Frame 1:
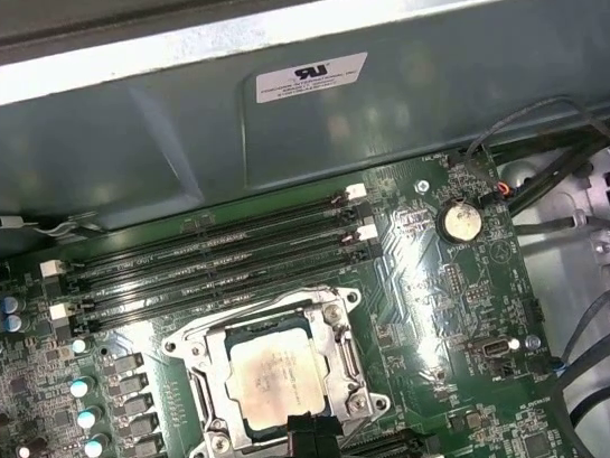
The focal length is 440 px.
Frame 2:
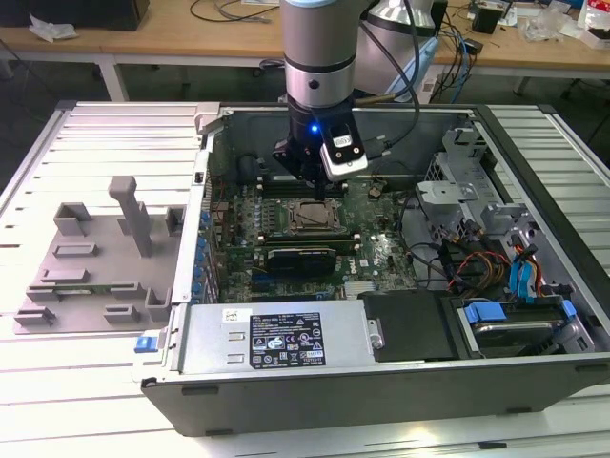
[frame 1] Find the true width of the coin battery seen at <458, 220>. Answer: About 24 millimeters
